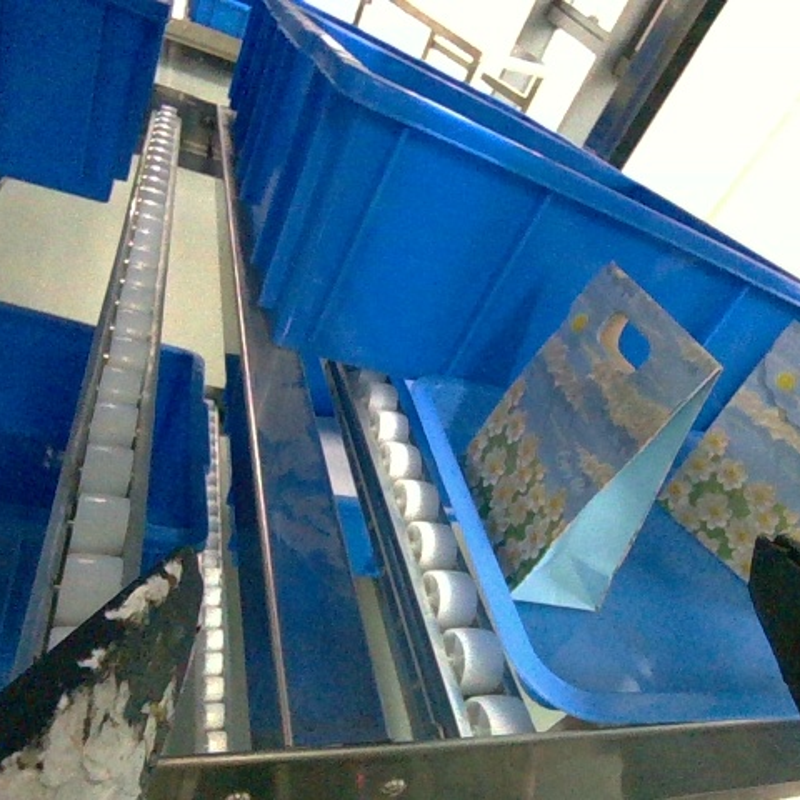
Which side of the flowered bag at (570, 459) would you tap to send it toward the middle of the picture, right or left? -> right
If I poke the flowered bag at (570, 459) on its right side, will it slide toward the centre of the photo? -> yes
